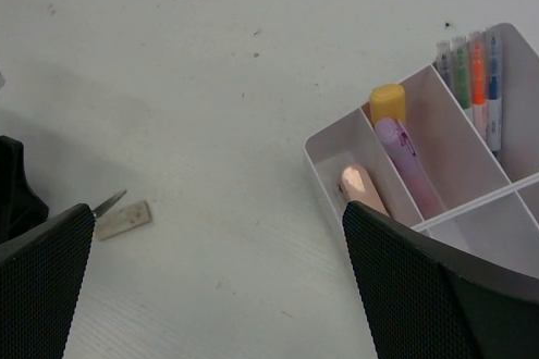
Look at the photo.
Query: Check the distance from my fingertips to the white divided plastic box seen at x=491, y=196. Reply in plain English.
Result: From the end effector fingertips to the white divided plastic box seen at x=491, y=196 it is 198 mm.
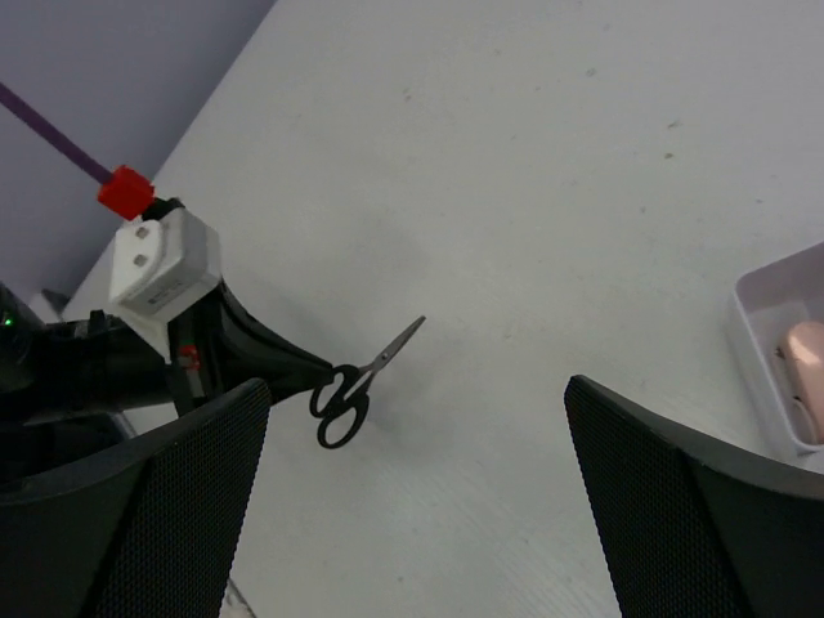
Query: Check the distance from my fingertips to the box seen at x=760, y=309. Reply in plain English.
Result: From the end effector fingertips to the box seen at x=760, y=309 it is 274 mm.
